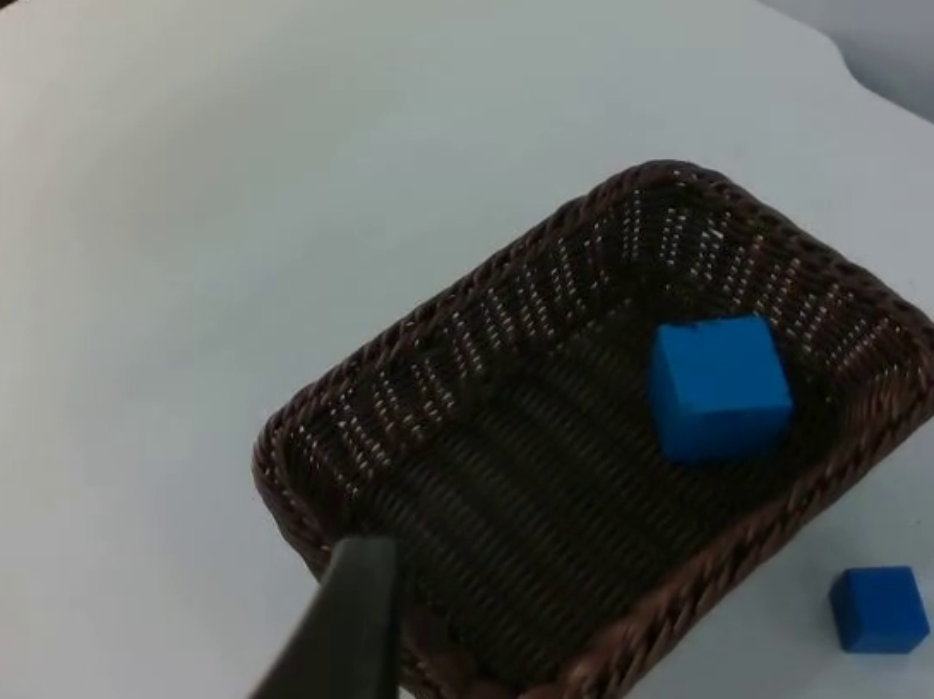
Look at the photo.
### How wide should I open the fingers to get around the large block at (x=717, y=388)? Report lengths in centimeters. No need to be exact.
Somewhere near 6 cm.

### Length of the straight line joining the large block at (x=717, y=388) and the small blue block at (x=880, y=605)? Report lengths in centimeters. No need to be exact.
They're about 11 cm apart.

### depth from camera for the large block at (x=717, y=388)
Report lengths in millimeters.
I'd estimate 478 mm.

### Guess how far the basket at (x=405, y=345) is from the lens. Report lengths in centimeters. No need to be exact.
Looks like 51 cm.

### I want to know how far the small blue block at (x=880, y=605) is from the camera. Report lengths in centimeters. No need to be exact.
It's 45 cm away.

